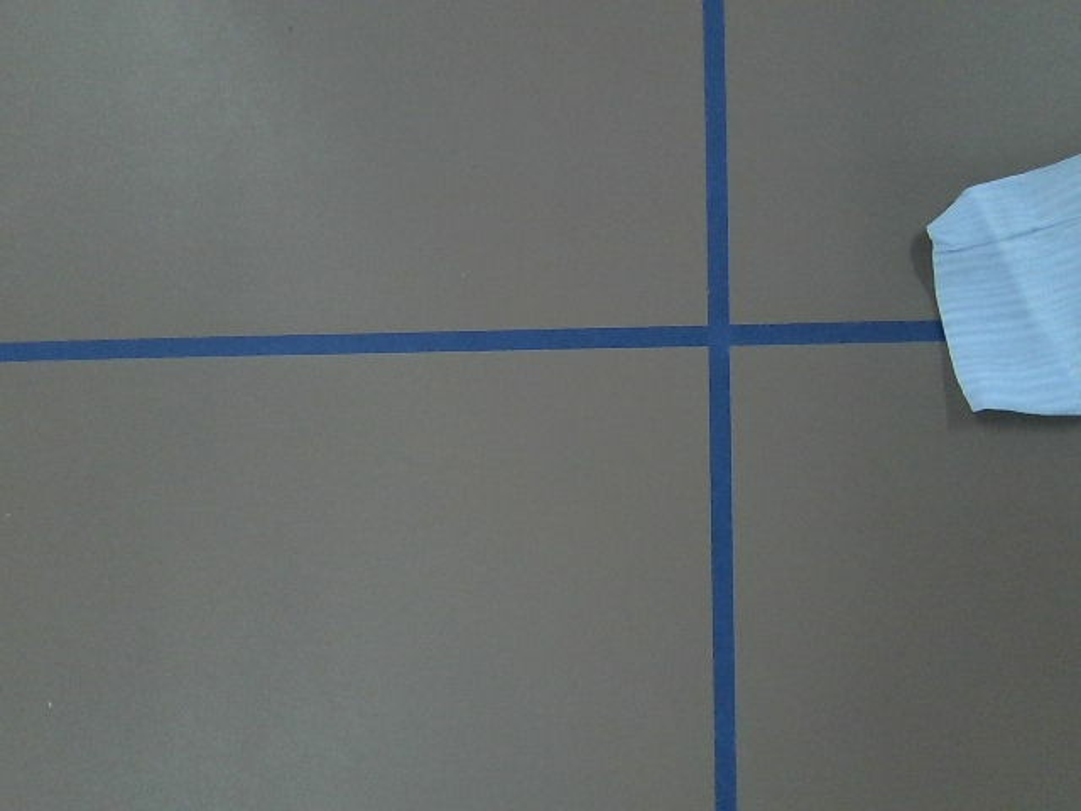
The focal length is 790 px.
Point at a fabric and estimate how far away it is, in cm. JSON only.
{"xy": [1007, 240], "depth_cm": 35.8}
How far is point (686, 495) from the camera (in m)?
0.375
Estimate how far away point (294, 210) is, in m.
0.394
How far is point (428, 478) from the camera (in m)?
0.387
